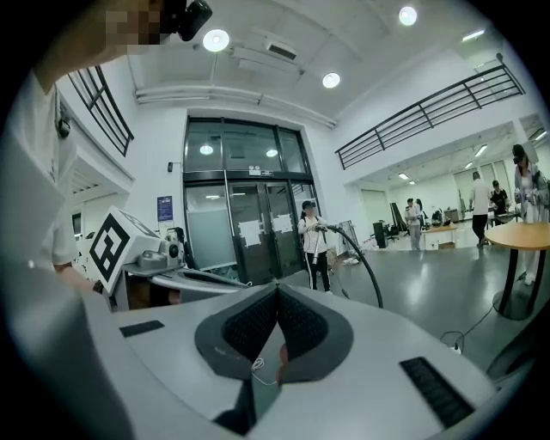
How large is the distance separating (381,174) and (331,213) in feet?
7.091

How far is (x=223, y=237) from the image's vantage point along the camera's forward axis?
102.11 inches

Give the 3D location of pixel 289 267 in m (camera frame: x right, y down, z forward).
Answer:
(0.323, 1.201, 3.110)

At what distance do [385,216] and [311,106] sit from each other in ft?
19.402

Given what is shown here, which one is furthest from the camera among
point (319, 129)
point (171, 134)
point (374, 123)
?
point (319, 129)

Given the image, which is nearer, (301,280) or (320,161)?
(301,280)

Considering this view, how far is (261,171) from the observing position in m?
3.042

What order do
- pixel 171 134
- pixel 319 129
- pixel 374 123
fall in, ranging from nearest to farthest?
pixel 171 134 → pixel 374 123 → pixel 319 129

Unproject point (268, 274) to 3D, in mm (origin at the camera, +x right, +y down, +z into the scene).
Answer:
(-176, 1277, 2872)

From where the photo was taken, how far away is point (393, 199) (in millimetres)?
5480

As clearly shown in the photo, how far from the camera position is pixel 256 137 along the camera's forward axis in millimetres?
3378

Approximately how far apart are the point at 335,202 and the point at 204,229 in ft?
11.473

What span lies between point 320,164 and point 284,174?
1.262m

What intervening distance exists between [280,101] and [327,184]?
282.4cm

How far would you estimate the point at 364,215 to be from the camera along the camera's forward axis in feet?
14.161

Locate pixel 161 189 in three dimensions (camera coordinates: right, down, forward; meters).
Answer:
(-2.115, -0.551, 1.903)

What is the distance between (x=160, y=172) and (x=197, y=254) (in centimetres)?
177.6

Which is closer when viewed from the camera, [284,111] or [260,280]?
[260,280]

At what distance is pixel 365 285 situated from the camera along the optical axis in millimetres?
1797

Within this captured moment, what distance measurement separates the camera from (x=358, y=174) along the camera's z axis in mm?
3503

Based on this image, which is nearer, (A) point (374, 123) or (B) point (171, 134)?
(B) point (171, 134)

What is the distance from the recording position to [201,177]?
2.459 metres

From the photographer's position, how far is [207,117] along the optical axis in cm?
278.7
